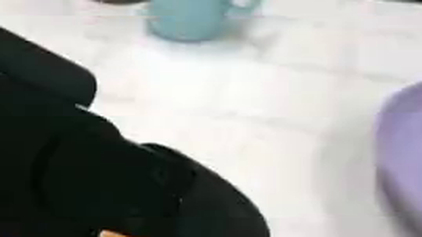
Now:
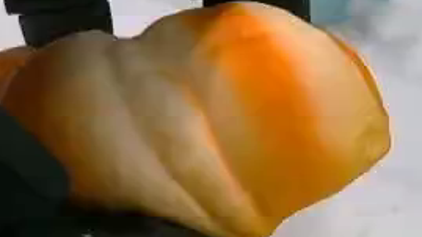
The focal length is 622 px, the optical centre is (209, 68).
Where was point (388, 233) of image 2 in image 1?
[262, 150]
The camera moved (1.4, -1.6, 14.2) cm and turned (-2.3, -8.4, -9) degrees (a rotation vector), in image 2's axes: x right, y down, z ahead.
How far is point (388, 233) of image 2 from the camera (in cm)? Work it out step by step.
In image 1: (262, 150)
Lens distortion: small
With the camera's turn undone = (262, 150) rotated by (2.3, 8.4, 9) degrees = (343, 141)
Parallax in y = 141 - 233 = -92 px
Pixels from centre = 141 - 68 = 73 px
Depth = (focal length · move down - pixels from centre · move ahead) / parallax = (622 · (-1.6) - 73 · 14.2) / (-92) = (-995.2 - 1036.6) / (-92) = -2031.8 / (-92) = 22.1 cm
